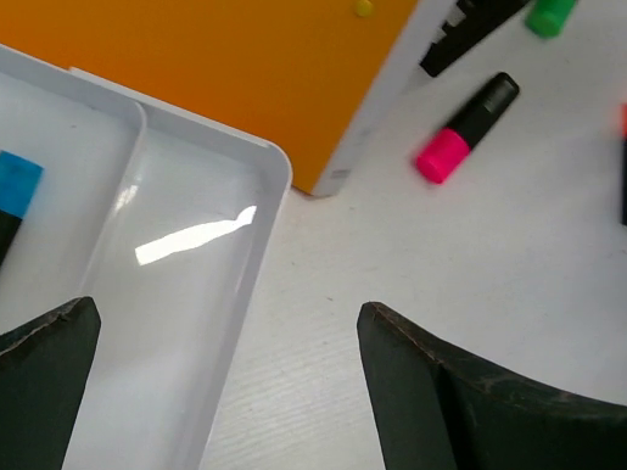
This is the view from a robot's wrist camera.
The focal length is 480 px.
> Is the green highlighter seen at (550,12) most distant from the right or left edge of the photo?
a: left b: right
a
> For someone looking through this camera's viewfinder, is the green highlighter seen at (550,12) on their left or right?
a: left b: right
b
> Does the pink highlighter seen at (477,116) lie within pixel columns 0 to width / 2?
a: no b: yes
a
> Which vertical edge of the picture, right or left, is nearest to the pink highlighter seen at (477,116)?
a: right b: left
a
